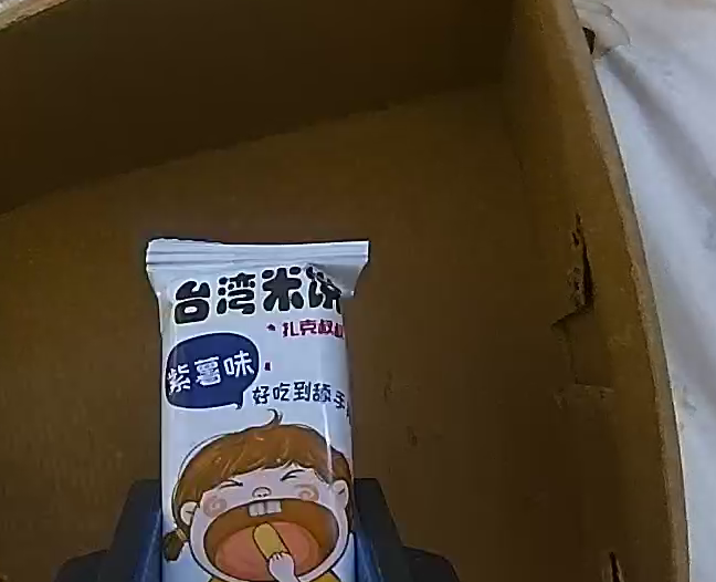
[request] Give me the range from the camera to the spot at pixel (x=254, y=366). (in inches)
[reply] 4.4 in.
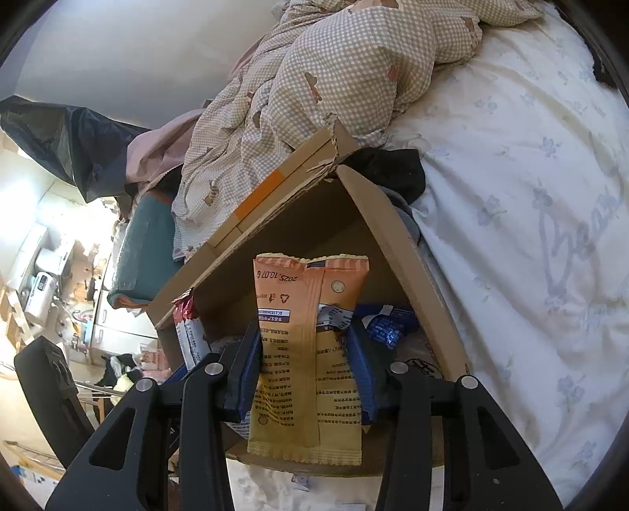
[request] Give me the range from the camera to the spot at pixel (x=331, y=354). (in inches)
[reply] 4.0 in.
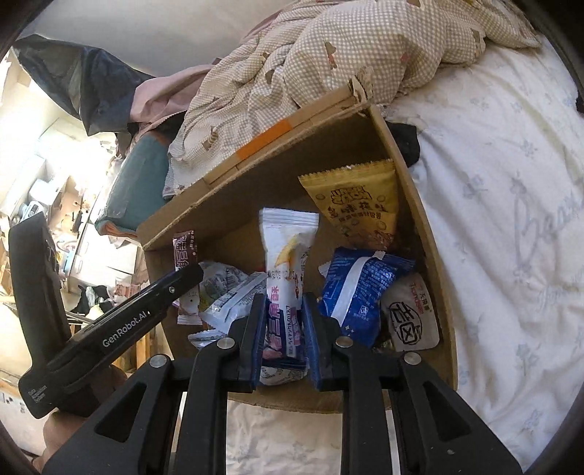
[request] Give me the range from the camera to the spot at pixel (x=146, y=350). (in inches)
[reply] 47.3 in.
